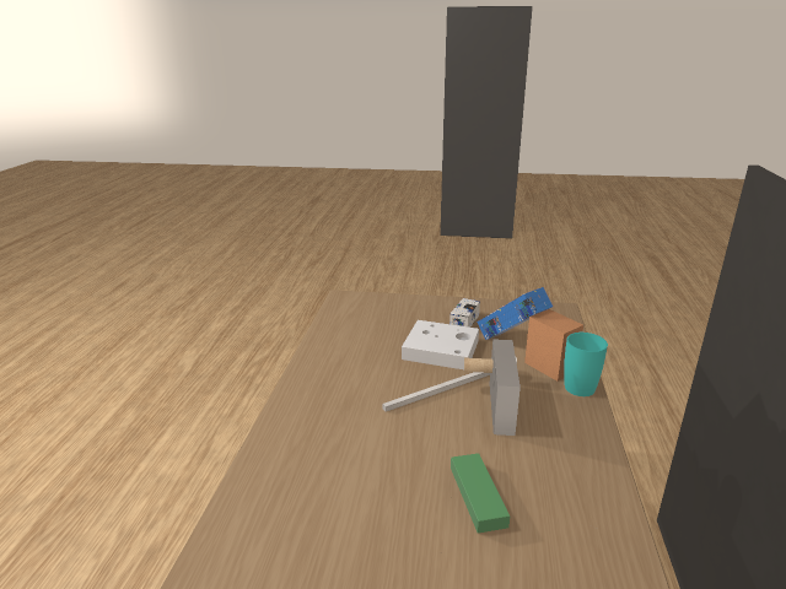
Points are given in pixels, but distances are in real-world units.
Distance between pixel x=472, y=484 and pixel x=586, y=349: 38 cm
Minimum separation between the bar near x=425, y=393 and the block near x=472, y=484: 17 cm
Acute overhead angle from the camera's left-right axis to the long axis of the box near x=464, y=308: 65°
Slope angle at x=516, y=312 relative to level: 90°
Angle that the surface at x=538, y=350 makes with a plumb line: 0°
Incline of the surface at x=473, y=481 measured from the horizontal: 0°
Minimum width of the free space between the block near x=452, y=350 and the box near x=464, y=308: 3 cm
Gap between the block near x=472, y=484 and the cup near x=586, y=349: 26 cm
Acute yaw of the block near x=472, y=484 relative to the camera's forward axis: 11°
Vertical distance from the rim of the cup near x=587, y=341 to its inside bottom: 9 cm
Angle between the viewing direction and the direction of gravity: 65°
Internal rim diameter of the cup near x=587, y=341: 6 cm
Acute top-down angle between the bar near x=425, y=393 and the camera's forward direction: 61°
